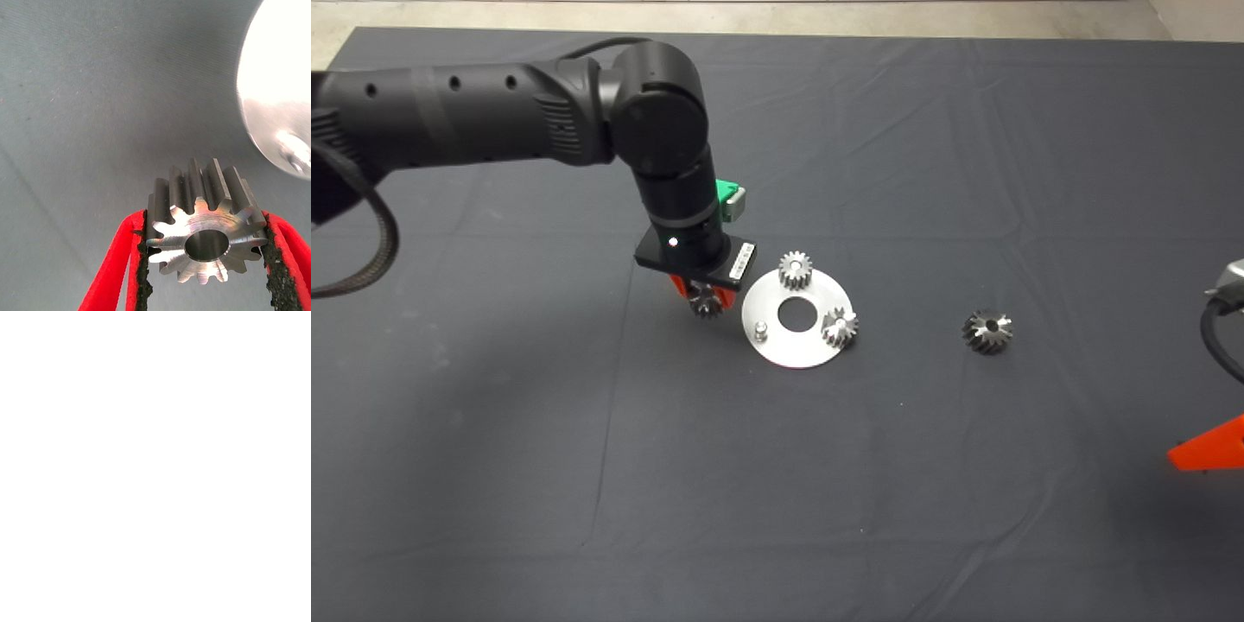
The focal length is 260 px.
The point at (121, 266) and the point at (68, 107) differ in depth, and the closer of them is the point at (121, 266).
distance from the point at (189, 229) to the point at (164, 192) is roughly 16 mm
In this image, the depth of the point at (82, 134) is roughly 164 mm.
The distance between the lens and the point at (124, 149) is 168 mm.
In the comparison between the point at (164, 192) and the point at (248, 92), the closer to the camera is the point at (164, 192).
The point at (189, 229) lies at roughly 81 mm from the camera.
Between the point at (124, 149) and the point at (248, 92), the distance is 84 mm.
